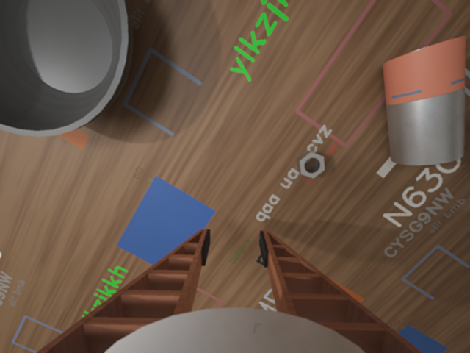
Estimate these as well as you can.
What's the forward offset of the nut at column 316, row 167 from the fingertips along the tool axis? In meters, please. 0.028m
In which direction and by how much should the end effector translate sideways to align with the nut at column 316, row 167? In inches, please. right by 2.2in
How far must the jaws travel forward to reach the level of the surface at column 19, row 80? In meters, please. 0.023m
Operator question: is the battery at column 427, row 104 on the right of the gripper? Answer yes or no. yes
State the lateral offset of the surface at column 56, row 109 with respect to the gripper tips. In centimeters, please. left by 11.0cm
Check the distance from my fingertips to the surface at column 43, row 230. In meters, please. 0.158m
